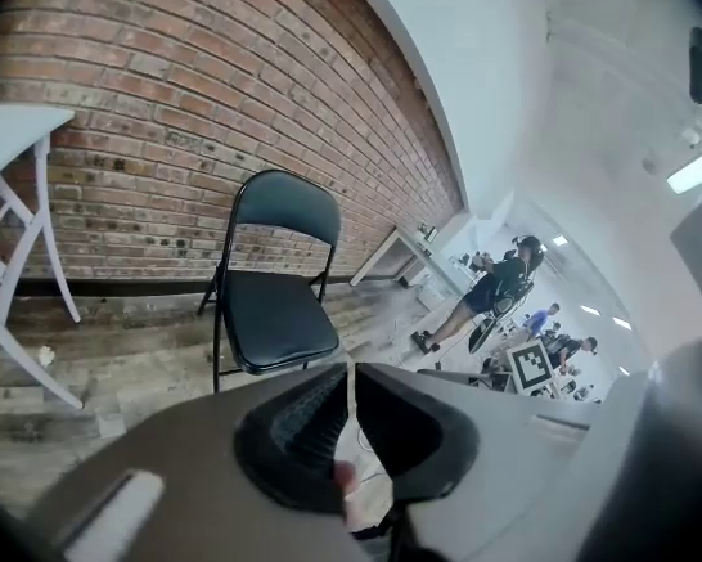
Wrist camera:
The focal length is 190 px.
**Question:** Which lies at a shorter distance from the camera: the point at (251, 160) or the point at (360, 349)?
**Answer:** the point at (251, 160)

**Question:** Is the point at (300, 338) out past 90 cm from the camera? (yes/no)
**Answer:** no

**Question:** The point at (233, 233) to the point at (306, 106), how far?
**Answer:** 51.7 cm

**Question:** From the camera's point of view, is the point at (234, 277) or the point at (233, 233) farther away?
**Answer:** the point at (234, 277)

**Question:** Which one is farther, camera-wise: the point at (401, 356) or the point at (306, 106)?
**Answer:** the point at (401, 356)

